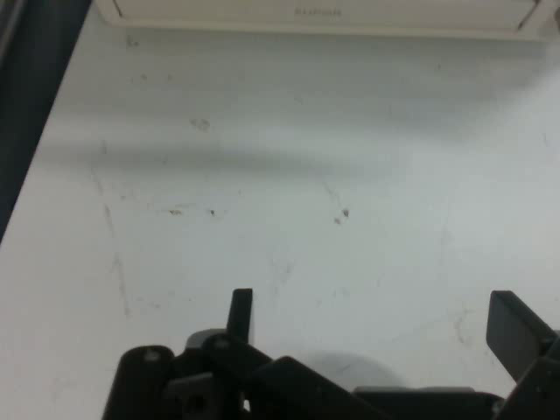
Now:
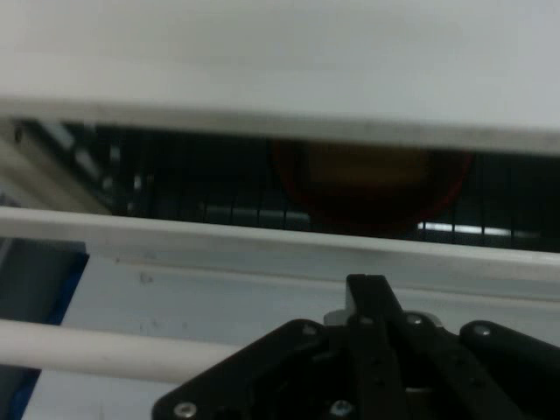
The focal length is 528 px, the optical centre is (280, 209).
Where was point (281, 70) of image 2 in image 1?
out of view
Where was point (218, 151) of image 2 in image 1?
out of view
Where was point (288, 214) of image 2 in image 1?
out of view
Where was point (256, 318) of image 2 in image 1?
[230, 69]
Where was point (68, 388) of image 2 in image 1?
[73, 127]
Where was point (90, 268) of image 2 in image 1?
[82, 38]
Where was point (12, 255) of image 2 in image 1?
[6, 60]
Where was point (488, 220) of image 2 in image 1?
out of view
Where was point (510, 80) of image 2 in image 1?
out of view
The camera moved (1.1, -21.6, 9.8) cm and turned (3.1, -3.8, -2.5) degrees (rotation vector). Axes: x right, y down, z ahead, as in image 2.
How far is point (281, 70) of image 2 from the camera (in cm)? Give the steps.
In image 1: out of view, so can't triangulate
Estimated depth ≈ 19.4 cm
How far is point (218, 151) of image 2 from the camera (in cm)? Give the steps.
In image 1: out of view, so can't triangulate
Estimated depth ≈ 45.7 cm
